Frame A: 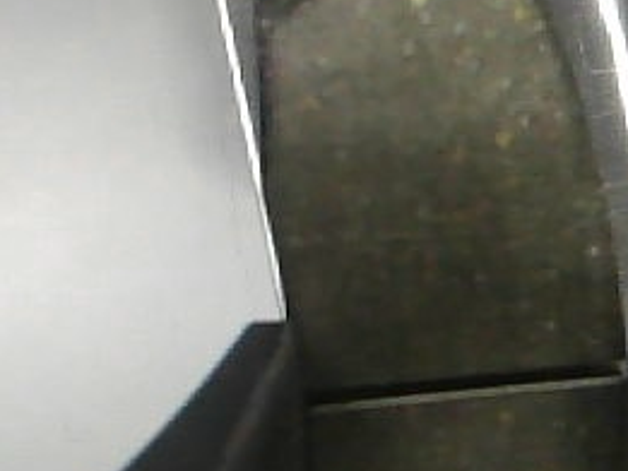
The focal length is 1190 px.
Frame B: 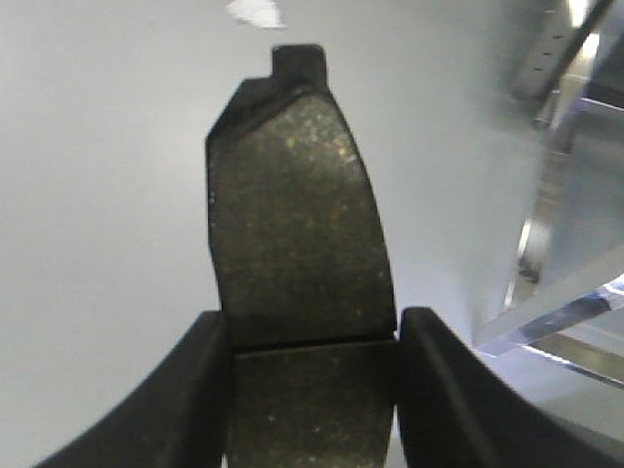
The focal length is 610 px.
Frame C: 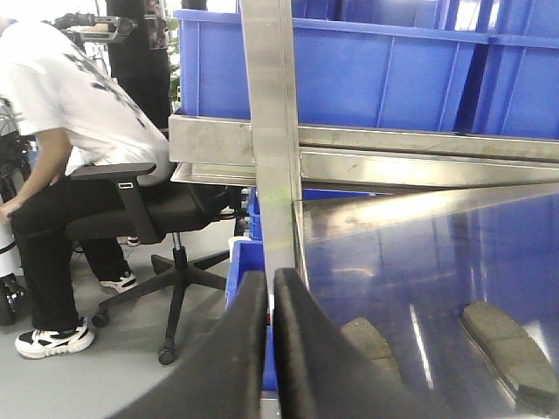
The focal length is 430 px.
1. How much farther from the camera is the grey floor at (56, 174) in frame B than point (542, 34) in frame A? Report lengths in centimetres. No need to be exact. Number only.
104
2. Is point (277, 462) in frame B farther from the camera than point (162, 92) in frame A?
no
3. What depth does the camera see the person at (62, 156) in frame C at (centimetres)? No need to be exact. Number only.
142
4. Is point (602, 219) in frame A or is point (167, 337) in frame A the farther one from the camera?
point (167, 337) in frame A
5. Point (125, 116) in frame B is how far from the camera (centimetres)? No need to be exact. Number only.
121
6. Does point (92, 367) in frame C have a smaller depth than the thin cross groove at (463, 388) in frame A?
no
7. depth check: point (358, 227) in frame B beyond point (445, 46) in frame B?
no
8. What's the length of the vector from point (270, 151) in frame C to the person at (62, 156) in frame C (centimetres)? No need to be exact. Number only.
104
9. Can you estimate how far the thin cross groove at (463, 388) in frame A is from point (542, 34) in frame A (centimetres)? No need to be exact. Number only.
4
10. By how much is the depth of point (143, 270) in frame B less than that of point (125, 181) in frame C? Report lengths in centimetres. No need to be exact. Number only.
17
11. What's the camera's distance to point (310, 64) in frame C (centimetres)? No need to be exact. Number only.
66
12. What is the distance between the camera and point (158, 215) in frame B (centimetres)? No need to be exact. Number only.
115
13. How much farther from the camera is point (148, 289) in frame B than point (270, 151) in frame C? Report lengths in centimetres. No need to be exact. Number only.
48
